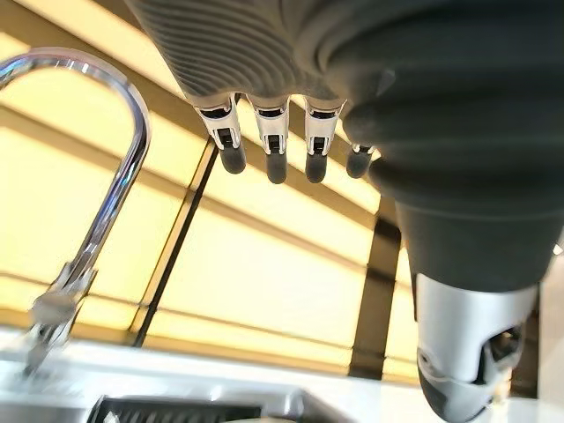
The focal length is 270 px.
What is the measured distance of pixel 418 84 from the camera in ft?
0.18

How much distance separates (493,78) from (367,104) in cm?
2.3

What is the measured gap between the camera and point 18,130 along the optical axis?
17.71 inches

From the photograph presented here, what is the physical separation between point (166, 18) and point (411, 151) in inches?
2.57

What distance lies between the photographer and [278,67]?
76 mm

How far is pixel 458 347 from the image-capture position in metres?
0.09

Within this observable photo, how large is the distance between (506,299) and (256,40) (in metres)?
0.09

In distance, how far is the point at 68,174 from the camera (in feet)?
1.59

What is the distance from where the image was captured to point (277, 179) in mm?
186

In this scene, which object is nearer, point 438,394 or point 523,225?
point 523,225

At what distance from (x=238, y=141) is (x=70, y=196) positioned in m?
0.49

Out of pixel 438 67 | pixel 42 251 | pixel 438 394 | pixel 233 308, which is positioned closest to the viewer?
pixel 438 67

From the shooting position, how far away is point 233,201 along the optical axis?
66.5cm

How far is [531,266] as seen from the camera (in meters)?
0.07

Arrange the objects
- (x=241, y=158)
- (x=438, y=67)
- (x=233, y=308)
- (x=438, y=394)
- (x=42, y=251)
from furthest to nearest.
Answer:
(x=233, y=308) > (x=42, y=251) > (x=241, y=158) > (x=438, y=394) > (x=438, y=67)

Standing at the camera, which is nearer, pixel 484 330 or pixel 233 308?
pixel 484 330

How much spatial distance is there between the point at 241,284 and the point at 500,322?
0.63 meters

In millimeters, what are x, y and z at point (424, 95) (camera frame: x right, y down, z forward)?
(27, -26, 55)

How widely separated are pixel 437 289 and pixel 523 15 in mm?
68

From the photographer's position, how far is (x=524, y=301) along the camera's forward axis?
0.08m

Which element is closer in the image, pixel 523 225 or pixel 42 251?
pixel 523 225

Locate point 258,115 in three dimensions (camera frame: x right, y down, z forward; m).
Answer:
(-0.015, -0.056, 0.138)

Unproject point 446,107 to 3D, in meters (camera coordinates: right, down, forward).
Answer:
(0.030, -0.023, 0.054)
